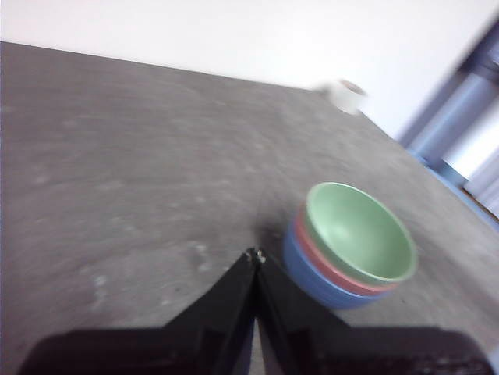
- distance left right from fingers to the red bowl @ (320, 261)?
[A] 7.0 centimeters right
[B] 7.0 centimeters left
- A
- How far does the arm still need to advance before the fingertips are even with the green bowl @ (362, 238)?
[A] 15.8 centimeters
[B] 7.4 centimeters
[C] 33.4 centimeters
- C
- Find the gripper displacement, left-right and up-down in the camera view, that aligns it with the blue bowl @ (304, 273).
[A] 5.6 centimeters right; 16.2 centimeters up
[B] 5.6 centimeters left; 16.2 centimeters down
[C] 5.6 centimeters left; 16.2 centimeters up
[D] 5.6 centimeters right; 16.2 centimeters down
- D
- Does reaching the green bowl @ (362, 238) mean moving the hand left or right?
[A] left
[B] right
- B
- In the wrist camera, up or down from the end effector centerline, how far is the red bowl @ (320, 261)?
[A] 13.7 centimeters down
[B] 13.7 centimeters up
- A
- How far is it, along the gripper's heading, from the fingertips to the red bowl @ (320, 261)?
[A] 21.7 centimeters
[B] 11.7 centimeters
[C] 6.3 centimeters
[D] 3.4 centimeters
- A
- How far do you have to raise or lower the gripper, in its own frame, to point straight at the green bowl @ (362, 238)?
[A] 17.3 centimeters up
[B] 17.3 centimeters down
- B
